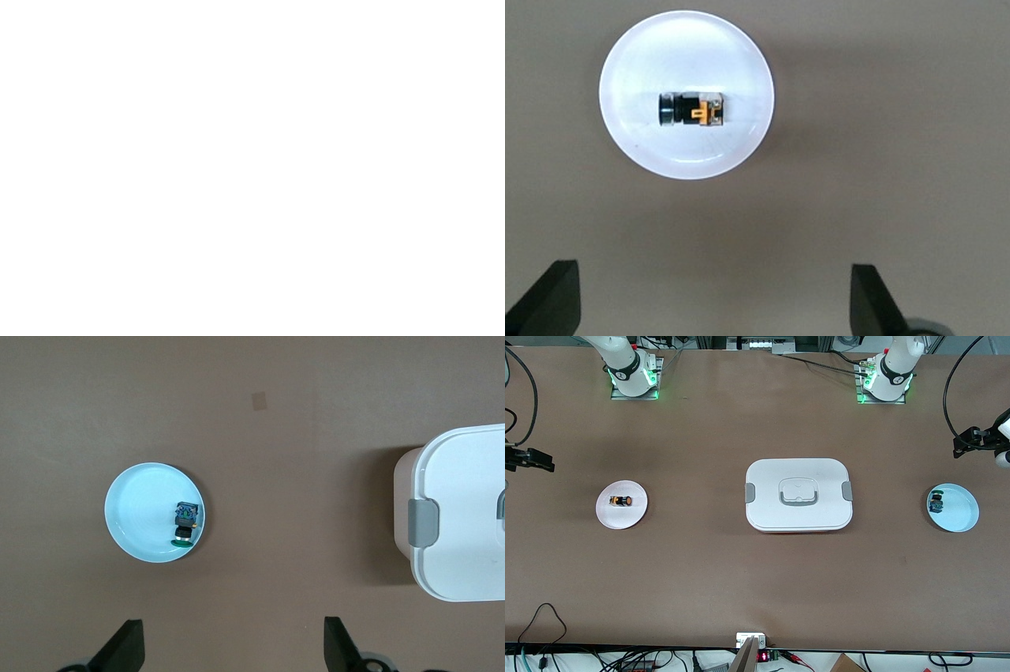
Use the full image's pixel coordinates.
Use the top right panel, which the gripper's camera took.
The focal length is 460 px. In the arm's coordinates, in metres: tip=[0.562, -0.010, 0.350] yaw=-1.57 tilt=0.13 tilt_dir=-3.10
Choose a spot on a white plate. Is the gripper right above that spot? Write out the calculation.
White plate: pixel (629, 107)
Where the gripper would land: (734, 84)
Offset right in the picture ≈ -0.118 m
Offset up in the picture ≈ -0.024 m
Picture right, in the arm's axes = (cos(yaw), sin(yaw)) = (cos(-1.57), sin(-1.57)) = (0.001, -1.000)
Picture up, in the arm's axes = (-sin(yaw), cos(yaw)) = (1.000, 0.001)
Move = offset right × picture right + offset up × picture up = -0.118 × (0.001, -1.000) + (-0.024) × (1.000, 0.001) = (-0.024, 0.118) m
New position = tip + move = (0.562, -0.010) + (-0.024, 0.118) = (0.538, 0.108) m
Length of the move = √((-0.024)² + 0.118²) = 0.120 m
Lined up (within 0.02 m)? 0.120 ≥ 0.02, so no
